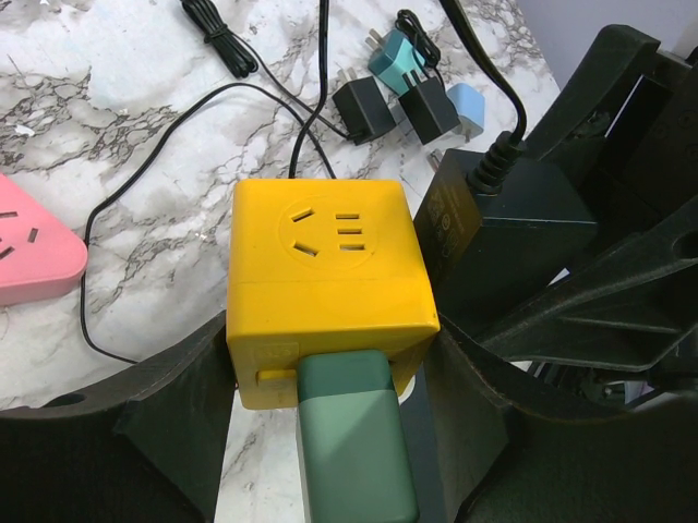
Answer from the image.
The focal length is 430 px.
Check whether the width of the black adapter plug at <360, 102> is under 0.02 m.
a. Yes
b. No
b
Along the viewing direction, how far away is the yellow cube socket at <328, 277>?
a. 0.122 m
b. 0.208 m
a
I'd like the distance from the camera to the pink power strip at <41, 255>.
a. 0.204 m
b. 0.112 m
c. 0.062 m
a
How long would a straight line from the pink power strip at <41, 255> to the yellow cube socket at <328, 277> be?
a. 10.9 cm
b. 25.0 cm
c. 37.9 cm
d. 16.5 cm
d
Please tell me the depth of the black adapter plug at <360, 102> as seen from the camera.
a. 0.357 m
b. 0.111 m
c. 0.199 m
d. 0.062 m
a
